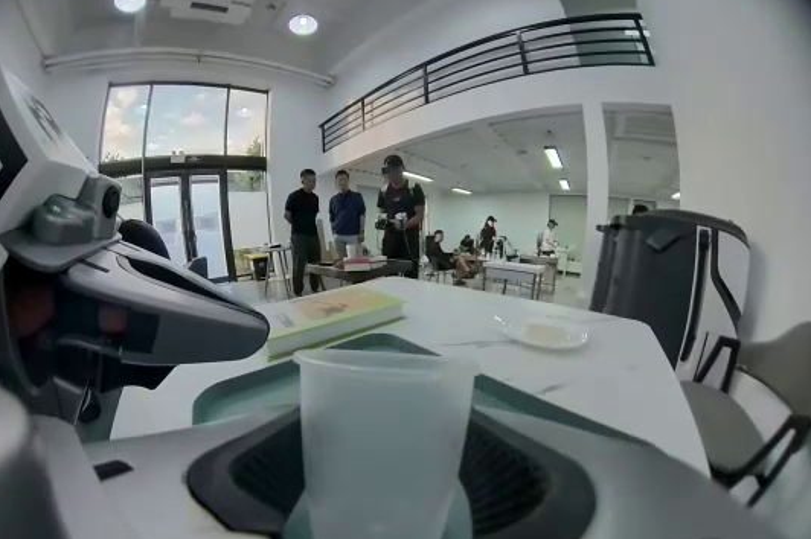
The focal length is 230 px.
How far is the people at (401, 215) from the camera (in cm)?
212.3
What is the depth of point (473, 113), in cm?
237.1
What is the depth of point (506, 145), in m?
3.209
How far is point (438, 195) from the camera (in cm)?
607.9
